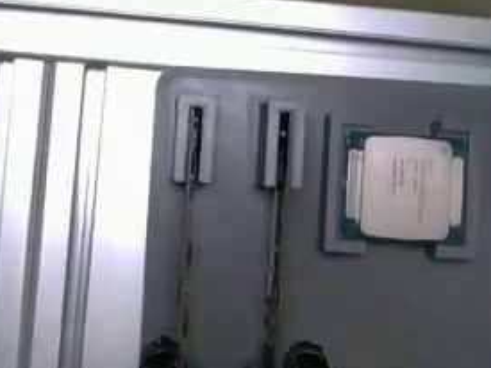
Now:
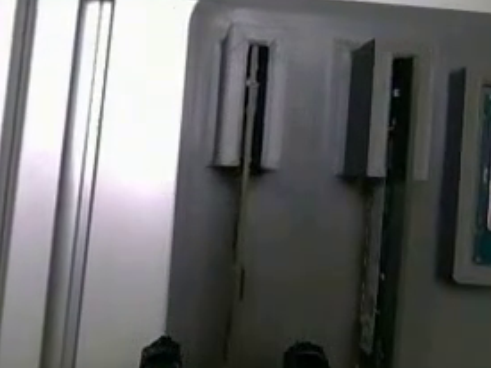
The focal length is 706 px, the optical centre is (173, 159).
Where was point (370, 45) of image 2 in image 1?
[267, 104]
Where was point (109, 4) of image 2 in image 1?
[103, 73]
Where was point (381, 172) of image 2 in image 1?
[273, 184]
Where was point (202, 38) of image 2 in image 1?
[165, 96]
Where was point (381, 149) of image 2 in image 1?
[272, 169]
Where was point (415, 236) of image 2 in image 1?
[302, 222]
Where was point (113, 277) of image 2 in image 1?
[109, 253]
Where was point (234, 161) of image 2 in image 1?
[183, 179]
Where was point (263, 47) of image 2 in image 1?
[198, 108]
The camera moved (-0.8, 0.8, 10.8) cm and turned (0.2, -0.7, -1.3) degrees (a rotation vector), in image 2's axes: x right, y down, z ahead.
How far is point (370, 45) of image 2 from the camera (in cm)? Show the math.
In image 1: (267, 104)
Lens distortion: small
Corrected for the turn = (267, 104) rotated by (-0.2, 0.7, 1.3) degrees = (277, 109)
Parallax in x = 277 - 370 = -93 px
Pixels from centre = 277 - 173 = 104 px
Depth = (focal length * move right - pixels from centre * move ahead) / parallax = (706 * (-0.8) - 104 * 10.8) / (-93) = (-564.8 - 1123.2) / (-93) = -1688 / (-93) = 18.2 cm
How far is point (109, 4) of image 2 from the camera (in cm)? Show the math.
In image 1: (103, 73)
Lens distortion: small
Corrected for the turn = (103, 73) rotated by (-0.2, 0.7, 1.3) degrees = (114, 74)
Parallax in y = 74 - 4 = 70 px
Pixels from centre = 74 - 159 = -85 px
Depth = (focal length * move down - pixels from centre * move ahead) / parallax = (706 * 0.8 - (-85) * 10.8) / 70 = (564.8 - (-918)) / 70 = 1482.8 / 70 = 21.2 cm
